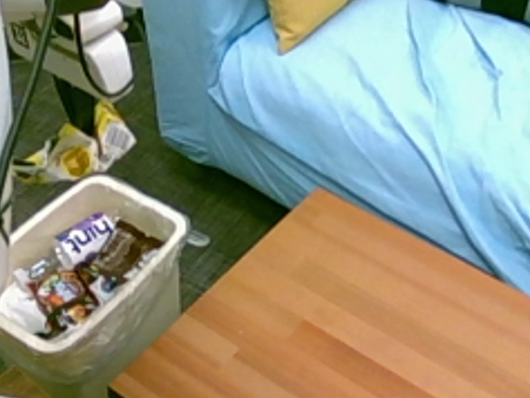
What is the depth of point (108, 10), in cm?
95.6
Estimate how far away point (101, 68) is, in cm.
96.9
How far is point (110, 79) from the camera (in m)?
0.983
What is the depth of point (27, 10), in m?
0.874
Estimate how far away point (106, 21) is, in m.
0.956
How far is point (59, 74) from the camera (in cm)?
107.2
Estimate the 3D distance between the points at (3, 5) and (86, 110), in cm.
24.9
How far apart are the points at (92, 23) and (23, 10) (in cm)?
9.3
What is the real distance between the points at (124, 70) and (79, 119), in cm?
13.6
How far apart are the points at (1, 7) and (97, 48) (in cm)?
12.8
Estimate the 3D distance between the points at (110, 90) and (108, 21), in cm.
7.7
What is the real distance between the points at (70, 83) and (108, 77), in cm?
10.3
